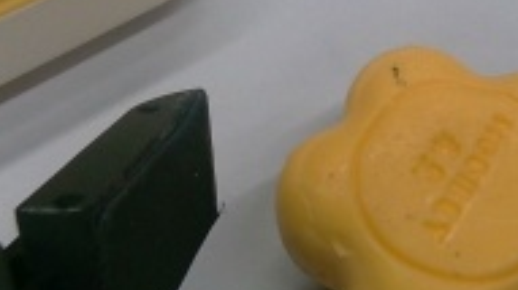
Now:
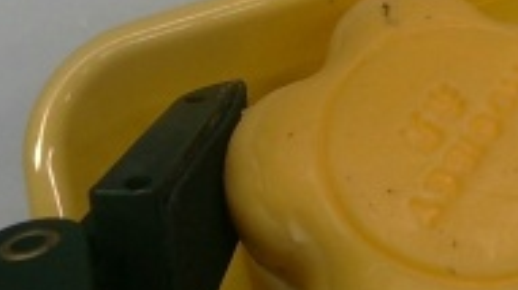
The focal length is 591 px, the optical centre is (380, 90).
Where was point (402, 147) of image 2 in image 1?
moved
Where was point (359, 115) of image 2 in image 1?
moved
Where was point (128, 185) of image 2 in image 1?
on the gripper
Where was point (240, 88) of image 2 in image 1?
on the gripper
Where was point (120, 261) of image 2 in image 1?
on the gripper
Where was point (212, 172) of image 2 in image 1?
on the gripper
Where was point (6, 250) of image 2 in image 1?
on the gripper
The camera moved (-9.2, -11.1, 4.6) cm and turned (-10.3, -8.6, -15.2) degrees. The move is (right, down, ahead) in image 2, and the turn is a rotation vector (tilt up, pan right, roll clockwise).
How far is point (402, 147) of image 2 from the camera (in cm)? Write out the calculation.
Same point in image 1: it moved, so can't triangulate
Depth by eye ≈ 7.0 cm
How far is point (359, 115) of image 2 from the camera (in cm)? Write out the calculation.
Same point in image 1: it moved, so can't triangulate
Depth by eye ≈ 7.3 cm
